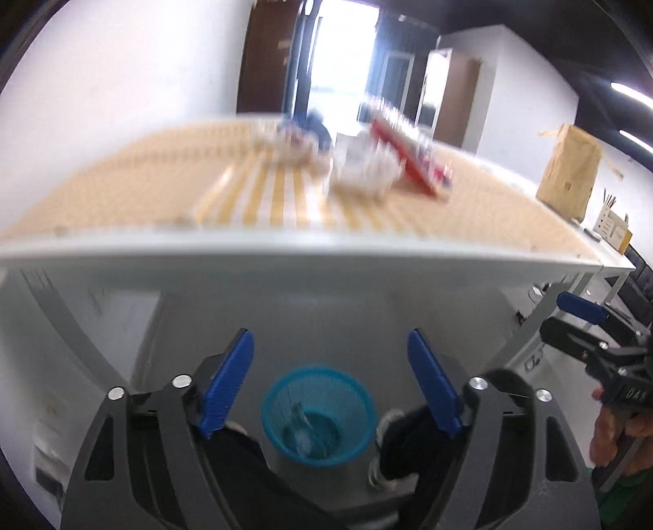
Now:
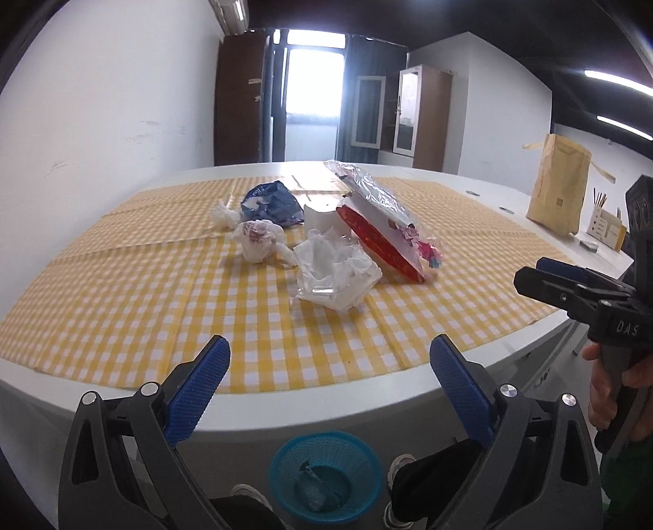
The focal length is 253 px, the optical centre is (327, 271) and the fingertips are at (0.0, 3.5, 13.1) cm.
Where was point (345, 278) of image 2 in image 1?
[374, 165]
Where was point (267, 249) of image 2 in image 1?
[304, 152]
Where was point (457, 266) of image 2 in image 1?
[466, 200]
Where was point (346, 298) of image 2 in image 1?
[374, 181]
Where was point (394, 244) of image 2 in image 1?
[414, 161]
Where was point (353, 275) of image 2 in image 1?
[380, 165]
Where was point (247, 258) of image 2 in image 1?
[284, 160]
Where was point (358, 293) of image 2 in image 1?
[384, 182]
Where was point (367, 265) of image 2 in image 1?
[394, 159]
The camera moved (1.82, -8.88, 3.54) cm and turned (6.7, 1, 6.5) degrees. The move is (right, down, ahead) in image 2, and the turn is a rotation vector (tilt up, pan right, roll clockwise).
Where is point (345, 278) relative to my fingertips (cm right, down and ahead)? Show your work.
Same point in image 1: (374, 165)
Lens distortion: too large to triangulate
Depth: about 22.5 cm
Right of the camera = (x - centre x) * depth / focal length = (345 - 327) * 22.5 / 253 = 1.6 cm
Down from the camera = (y - centre y) * depth / focal length = (278 - 271) * 22.5 / 253 = 0.6 cm
From the fingertips = (right, down, depth) - fingertips = (1.6, 0.6, 22.5) - (0.0, 3.5, 13.1) = (1.6, -2.9, 9.4) cm
Would the fingertips close on that exact spot? no
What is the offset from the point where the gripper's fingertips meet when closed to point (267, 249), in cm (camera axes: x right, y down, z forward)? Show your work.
Same point in image 1: (304, 152)
Lens distortion: too large to triangulate
Depth: about 28.7 cm
Right of the camera: about -7.0 cm
Down from the camera: about -2.5 cm
From the fingertips = (right, down, depth) - fingertips = (-7.0, -2.5, 28.7) - (0.0, 3.5, 13.1) = (-7.0, -6.0, 15.6) cm
Would the fingertips close on that exact spot? no
